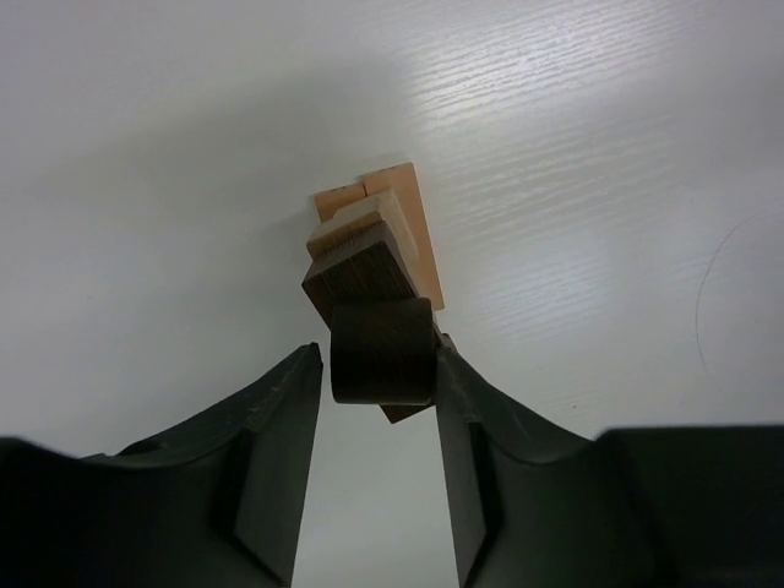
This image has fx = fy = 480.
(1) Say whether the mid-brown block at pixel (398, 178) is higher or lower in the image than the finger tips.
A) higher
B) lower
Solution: A)
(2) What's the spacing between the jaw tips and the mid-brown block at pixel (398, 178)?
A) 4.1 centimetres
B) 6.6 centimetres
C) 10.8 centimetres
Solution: C)
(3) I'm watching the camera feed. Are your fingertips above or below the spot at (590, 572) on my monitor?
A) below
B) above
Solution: B)
